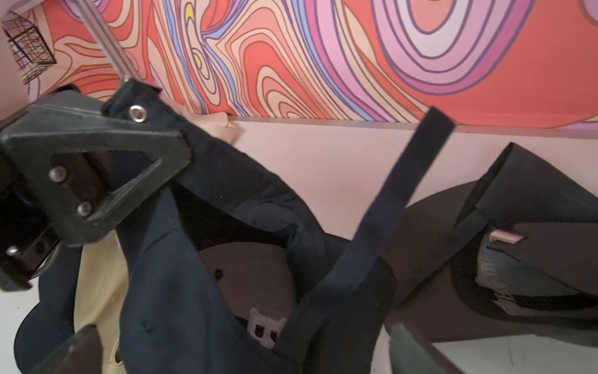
Where along the depth axis is the point at (332, 123), counting from the camera? -> around 616 millimeters
Where along the depth axis is the point at (238, 9), counting from the camera? -> around 543 millimeters
Where along the depth axis is the point at (346, 1), counting from the camera? -> around 468 millimeters
Where along the depth axis is the point at (321, 147), counting from the camera? -> around 573 millimeters
Where along the depth axis is the point at (48, 52), counting from the camera? -> around 505 millimeters
Where along the depth axis is the point at (478, 22), counting from the camera? -> around 432 millimeters
What distance separates the point at (238, 9) from the point at (48, 52)? -> around 387 millimeters
I'd like the distance from the camera to the point at (570, 246). -> around 268 millimeters
